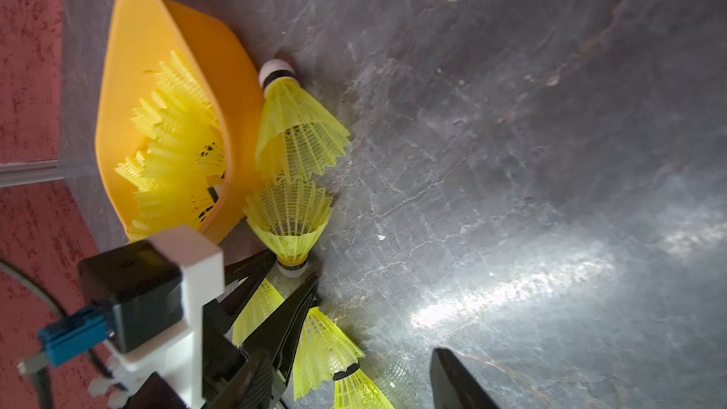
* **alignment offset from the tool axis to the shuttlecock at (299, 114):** Left: 31 millimeters; up: 64 millimeters.
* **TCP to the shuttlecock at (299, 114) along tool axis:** 108 millimeters.
